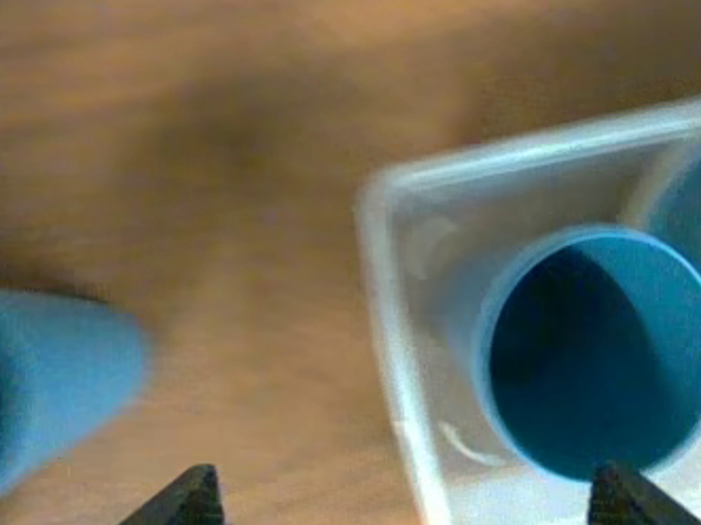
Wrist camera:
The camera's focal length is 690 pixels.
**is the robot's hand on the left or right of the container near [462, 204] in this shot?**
left

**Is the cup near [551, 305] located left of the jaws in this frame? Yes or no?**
no

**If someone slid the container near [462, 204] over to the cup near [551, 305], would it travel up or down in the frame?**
down

